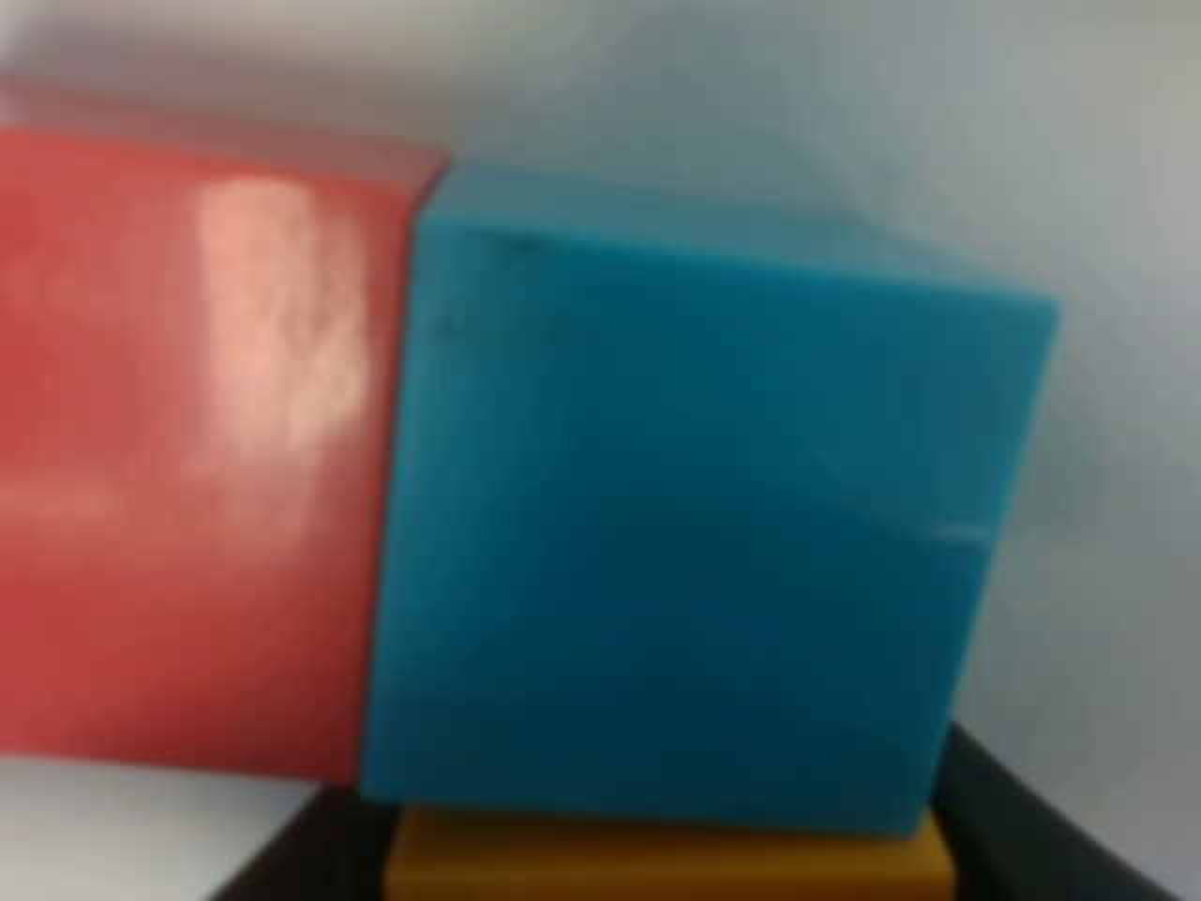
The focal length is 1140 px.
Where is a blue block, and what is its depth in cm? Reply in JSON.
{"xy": [710, 440], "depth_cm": 8.3}
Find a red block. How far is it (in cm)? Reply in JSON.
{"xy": [201, 273], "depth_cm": 7.9}
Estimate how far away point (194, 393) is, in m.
0.082
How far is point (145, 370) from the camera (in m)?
0.081
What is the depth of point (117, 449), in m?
0.082
